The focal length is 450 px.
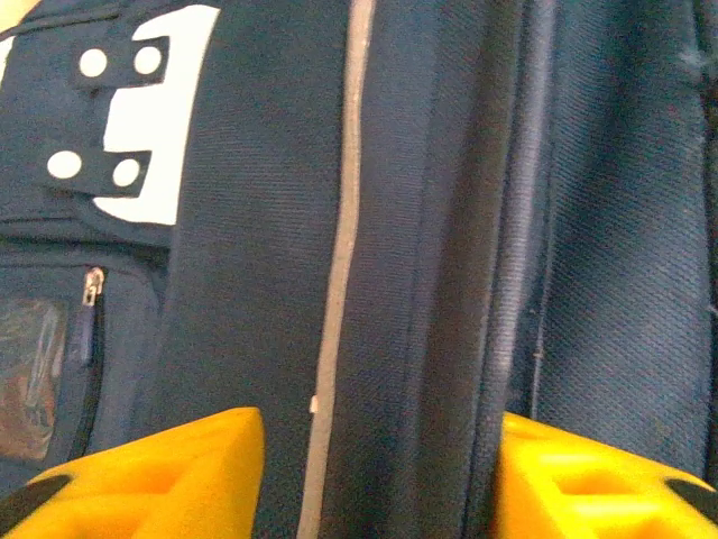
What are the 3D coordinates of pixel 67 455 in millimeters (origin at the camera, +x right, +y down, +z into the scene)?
(-126, 80, 192)

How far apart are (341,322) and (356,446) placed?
0.099 feet

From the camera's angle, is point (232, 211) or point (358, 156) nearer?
point (358, 156)

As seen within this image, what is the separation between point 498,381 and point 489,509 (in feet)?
0.084

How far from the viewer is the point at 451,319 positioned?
8.8 centimetres

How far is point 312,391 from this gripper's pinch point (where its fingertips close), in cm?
3.0

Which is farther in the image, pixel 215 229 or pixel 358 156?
pixel 215 229

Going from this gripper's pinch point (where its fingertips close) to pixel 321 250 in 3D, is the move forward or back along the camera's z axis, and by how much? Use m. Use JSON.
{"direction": "forward", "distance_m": 0.035}

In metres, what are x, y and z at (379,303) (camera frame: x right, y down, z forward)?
(0.006, 0.008, 0.109)

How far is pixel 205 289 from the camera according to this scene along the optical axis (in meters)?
0.149

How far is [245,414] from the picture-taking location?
0.282 feet

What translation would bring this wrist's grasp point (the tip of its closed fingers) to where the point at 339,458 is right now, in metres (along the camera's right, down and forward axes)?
(-0.006, 0.012, 0.016)

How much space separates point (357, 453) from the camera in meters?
0.107

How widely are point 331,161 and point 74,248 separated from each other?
153 millimetres

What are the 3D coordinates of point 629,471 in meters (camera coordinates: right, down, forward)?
(0.042, 0.030, 0.067)

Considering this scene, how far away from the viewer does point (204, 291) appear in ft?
0.490

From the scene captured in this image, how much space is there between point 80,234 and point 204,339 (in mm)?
108

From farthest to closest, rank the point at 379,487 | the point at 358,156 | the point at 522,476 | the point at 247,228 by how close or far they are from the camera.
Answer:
the point at 247,228, the point at 358,156, the point at 379,487, the point at 522,476

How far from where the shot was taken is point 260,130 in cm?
14.5

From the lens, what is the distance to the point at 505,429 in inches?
3.19

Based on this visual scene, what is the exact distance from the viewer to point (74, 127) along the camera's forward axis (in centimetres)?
21.7

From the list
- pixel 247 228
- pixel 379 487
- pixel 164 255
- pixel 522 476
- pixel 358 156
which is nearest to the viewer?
pixel 522 476

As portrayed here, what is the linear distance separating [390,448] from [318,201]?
71 mm

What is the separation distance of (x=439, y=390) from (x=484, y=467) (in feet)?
0.055

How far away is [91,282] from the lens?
0.667 ft

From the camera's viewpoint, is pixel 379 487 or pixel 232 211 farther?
pixel 232 211

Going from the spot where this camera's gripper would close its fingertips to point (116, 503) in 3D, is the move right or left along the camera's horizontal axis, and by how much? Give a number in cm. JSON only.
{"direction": "left", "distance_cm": 3.4}
